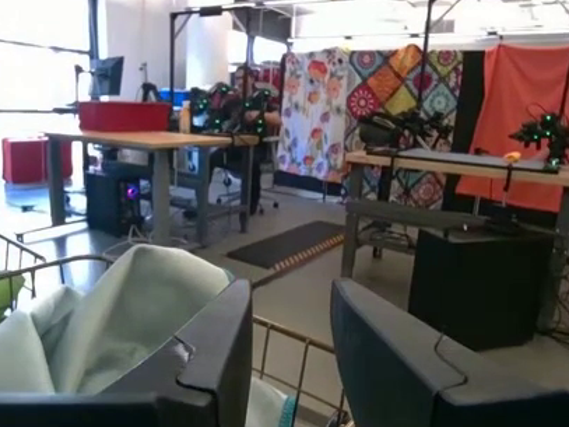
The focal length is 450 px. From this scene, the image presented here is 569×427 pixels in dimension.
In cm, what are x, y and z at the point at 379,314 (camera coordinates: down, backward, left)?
(1.9, -8.4, -1.7)

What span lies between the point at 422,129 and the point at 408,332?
3.229 metres

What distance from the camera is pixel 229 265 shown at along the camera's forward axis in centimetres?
317.9

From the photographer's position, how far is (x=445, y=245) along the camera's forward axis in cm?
203.9

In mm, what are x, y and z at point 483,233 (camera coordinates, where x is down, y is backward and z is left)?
(93, -2169, -928)

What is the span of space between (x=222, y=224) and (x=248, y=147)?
687mm

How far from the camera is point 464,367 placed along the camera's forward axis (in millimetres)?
66

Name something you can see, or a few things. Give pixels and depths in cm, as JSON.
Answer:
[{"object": "blue towels", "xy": [106, 325], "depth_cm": 26.3}]

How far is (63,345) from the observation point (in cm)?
23.7

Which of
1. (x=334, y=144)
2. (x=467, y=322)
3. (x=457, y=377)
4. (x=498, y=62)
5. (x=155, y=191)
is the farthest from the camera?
(x=334, y=144)

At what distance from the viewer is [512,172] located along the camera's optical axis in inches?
92.81

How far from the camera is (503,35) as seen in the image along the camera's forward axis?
14.469ft

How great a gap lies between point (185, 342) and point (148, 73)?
5.365 metres

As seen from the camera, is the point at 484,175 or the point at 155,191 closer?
the point at 484,175

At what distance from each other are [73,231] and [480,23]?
13.369ft

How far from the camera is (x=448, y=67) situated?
475.9cm

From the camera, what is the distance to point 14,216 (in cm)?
359.0

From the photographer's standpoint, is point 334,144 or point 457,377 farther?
point 334,144
